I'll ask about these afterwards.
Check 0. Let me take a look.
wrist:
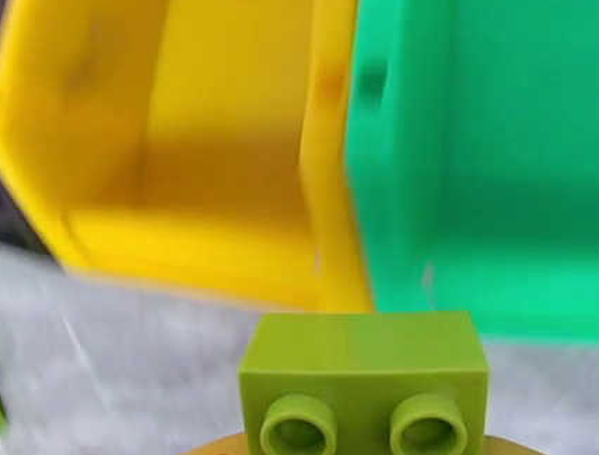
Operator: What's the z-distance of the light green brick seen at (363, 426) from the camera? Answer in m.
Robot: approx. 0.066 m
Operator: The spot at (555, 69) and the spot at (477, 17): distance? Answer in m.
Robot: approx. 0.032 m
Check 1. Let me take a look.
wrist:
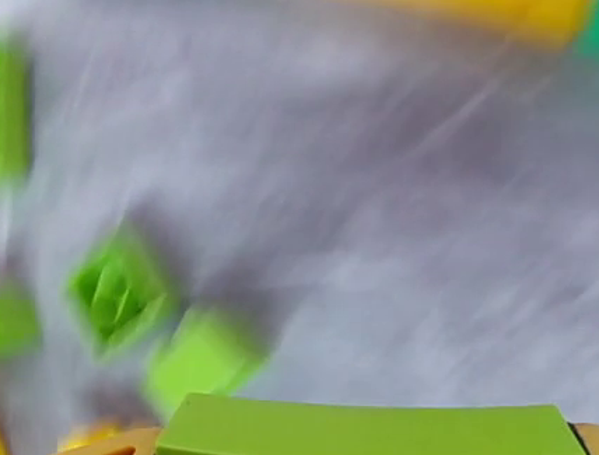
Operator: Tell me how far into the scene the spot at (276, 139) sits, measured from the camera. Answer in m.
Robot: approx. 0.210 m
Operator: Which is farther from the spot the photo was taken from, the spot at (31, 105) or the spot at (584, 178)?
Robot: the spot at (31, 105)
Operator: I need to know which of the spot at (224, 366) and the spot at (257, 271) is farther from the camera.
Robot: the spot at (257, 271)
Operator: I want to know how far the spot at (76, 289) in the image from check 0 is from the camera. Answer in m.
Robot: approx. 0.252 m
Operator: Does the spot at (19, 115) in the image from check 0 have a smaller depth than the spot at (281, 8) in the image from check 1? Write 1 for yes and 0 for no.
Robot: 1
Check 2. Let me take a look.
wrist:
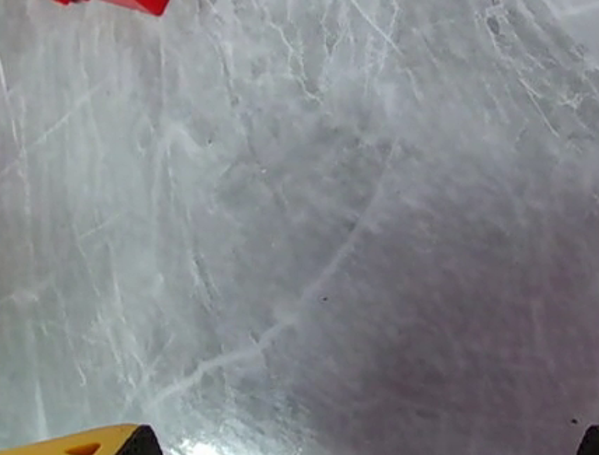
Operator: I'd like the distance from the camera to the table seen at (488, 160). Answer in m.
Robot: approx. 0.129 m
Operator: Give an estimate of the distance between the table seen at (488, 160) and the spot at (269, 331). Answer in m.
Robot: approx. 0.067 m
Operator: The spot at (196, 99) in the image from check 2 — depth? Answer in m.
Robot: approx. 0.160 m
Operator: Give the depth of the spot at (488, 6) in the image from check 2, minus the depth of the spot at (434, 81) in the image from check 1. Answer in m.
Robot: -0.065 m
